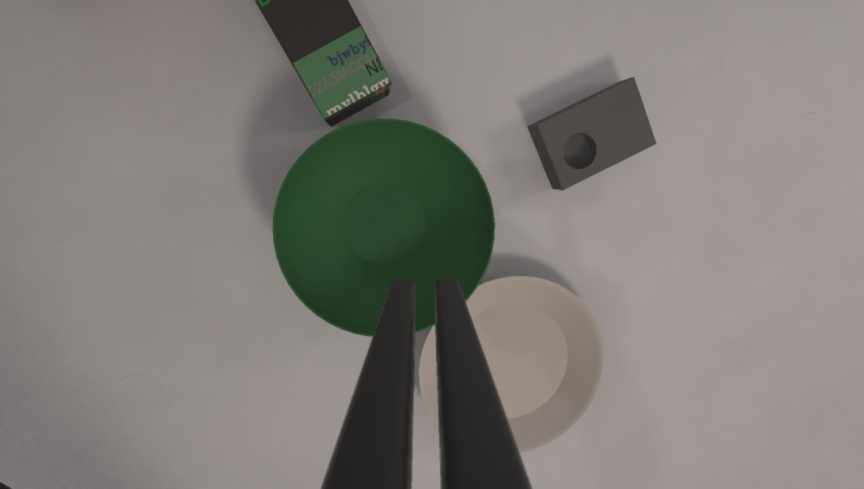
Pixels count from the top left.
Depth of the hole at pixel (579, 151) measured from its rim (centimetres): 1.0
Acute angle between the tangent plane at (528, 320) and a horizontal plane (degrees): 0
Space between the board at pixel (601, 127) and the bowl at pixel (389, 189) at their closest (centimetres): 5.9
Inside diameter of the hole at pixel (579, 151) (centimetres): 2.5
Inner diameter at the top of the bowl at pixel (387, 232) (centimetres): 13.1
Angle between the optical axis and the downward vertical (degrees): 13
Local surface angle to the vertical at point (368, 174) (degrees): 55
